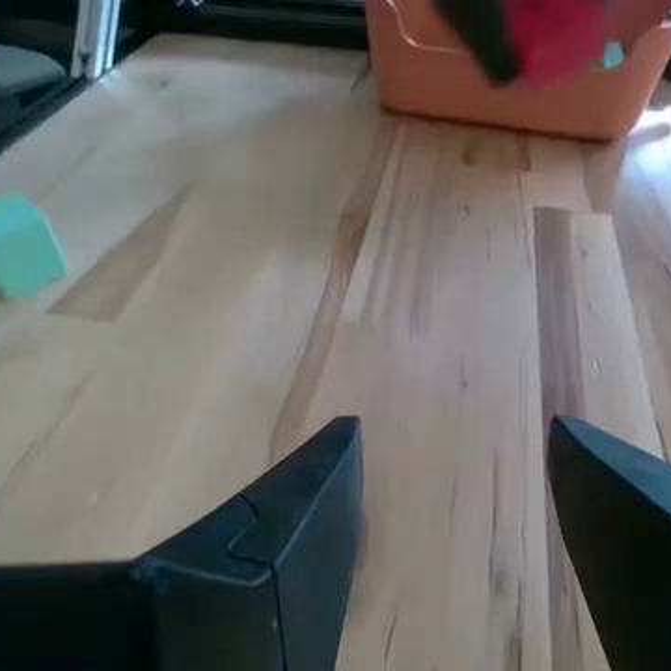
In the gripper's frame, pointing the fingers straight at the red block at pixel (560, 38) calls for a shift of 1.5 in to the right and 3.0 in up.
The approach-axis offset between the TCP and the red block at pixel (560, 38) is 4.7 in.
